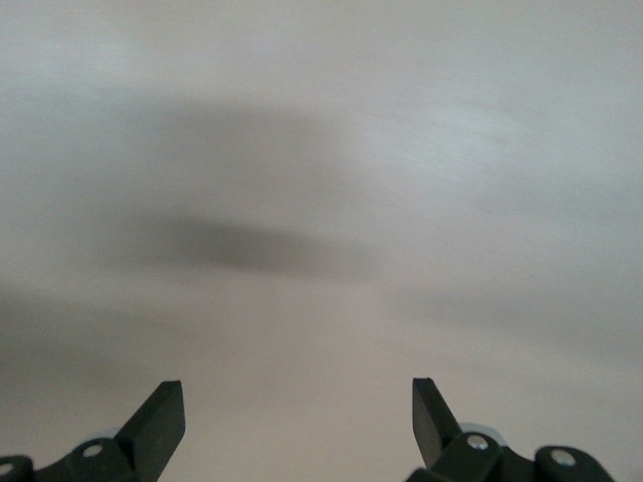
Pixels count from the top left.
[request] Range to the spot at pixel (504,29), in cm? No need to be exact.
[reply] about 27 cm
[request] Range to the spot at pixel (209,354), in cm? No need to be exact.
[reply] about 35 cm
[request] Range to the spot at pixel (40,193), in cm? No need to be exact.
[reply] about 31 cm
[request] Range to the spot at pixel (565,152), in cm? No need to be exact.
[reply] about 29 cm
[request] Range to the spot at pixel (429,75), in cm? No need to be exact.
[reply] about 28 cm
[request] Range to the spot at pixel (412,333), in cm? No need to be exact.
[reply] about 34 cm
